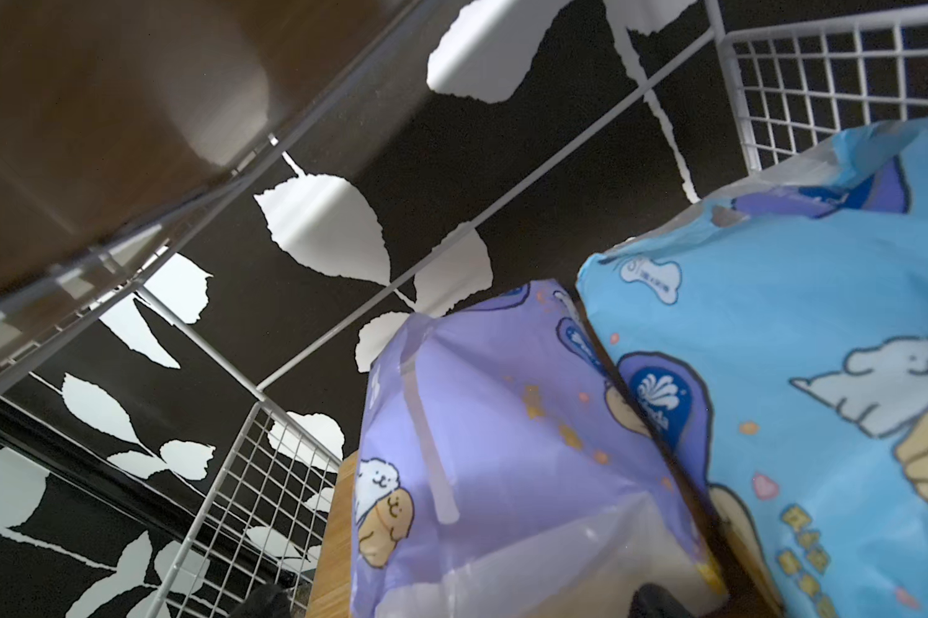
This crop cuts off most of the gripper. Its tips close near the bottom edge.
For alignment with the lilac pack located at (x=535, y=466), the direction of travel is right.
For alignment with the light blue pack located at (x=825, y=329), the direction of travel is right.
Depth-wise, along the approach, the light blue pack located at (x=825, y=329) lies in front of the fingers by 19 mm.
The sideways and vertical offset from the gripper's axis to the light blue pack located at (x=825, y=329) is 77 mm right and 55 mm up.
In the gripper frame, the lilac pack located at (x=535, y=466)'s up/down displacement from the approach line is 19 mm up.
